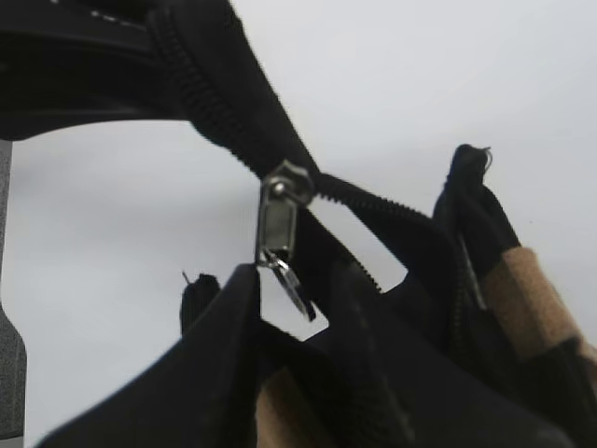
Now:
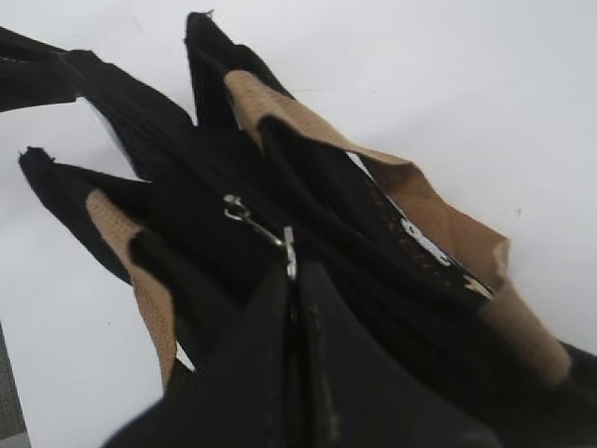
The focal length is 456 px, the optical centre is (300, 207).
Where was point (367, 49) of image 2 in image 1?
[550, 172]
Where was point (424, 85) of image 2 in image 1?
out of view
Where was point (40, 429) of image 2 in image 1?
out of view
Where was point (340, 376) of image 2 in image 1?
on the gripper
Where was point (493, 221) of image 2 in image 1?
out of view
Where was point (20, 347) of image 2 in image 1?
[50, 404]
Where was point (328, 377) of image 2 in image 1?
on the gripper
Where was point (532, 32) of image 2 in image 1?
out of view
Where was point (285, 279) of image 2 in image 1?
on the gripper
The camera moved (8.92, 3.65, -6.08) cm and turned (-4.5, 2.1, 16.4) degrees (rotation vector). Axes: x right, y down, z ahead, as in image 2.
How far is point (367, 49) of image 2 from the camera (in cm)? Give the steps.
Match in image 1: (550, 172)
Lens distortion: small
Without the rotation = (550, 172) rotated by (4.5, -2.1, -16.4) degrees = (508, 70)
Parallax in x = 508 - 367 = 141 px
Pixels from centre = 508 - 300 = 208 px
Depth = (focal length * move right - pixels from centre * move ahead) / parallax = (456 * 8.92 - 208 * (-6.08)) / 141 = (4067.52 - (-1264.64)) / 141 = 5332.16 / 141 = 37.8 cm
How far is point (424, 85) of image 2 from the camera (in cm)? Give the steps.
Match in image 1: out of view, so can't triangulate
Estimated depth ≈ 35.8 cm
